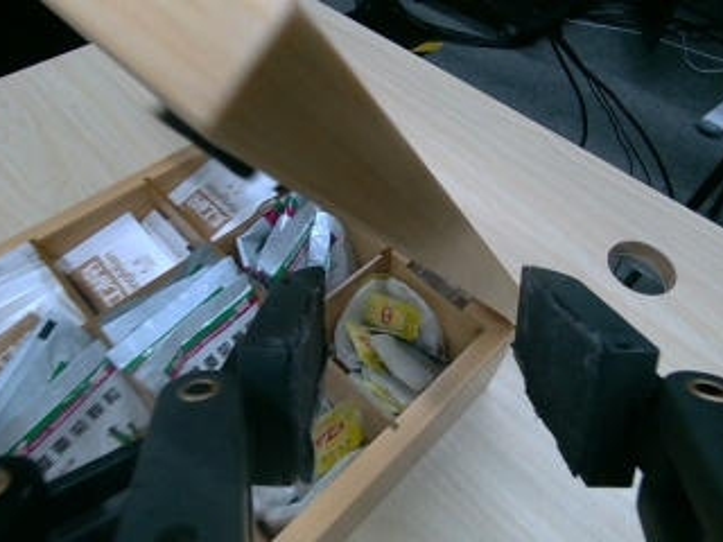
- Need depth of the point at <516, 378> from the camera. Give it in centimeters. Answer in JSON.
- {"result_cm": 30.5}
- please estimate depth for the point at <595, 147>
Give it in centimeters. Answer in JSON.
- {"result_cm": 139.1}
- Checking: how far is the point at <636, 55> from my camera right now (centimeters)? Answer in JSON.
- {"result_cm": 166.7}
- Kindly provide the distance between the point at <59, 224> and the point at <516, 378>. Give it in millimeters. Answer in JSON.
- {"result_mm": 283}
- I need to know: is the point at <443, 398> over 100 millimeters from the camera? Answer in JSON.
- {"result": true}
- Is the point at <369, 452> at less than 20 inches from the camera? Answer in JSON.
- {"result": true}
